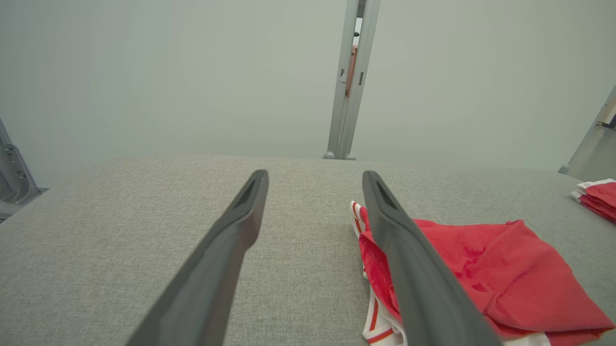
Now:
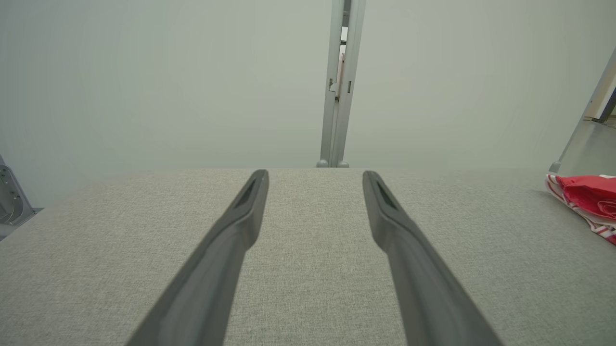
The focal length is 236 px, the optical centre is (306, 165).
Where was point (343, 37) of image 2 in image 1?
[357, 28]
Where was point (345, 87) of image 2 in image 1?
[357, 79]
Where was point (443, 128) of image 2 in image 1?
[454, 125]
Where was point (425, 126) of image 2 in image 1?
[436, 122]
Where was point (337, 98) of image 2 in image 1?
[347, 92]
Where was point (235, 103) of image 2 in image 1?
[244, 90]
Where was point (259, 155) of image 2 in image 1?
[266, 145]
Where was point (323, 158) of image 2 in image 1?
[330, 151]
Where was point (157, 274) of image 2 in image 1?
[166, 258]
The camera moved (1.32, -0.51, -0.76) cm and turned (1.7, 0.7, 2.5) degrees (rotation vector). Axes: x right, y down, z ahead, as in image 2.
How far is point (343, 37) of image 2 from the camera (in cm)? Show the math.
Match in image 1: (357, 28)
Lens distortion: small
Without the rotation = (357, 28) rotated by (-1.7, -0.7, -2.5) degrees = (347, 36)
Shift in x = 347 - 343 = 4 px, too small to triangulate
Depth ≈ 65.0 cm
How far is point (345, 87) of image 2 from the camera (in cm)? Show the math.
Match in image 1: (357, 79)
Lens distortion: small
Without the rotation = (357, 79) rotated by (-1.7, -0.7, -2.5) degrees = (350, 85)
Shift in x = 350 - 345 = 5 px, too small to triangulate
Depth ≈ 70.3 cm
